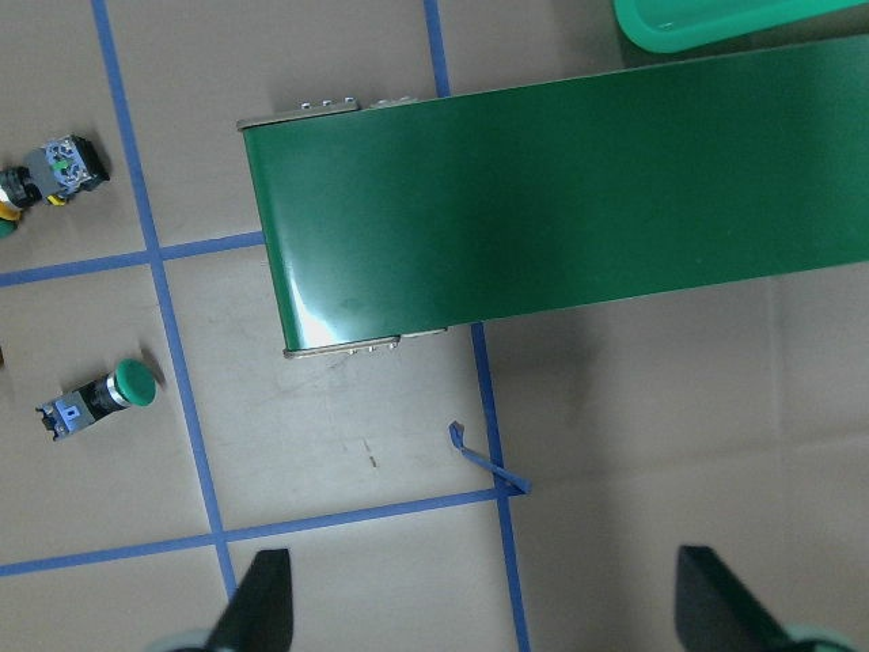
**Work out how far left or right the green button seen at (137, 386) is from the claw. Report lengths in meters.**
0.238 to the left

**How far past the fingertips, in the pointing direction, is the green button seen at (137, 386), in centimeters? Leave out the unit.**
31.2

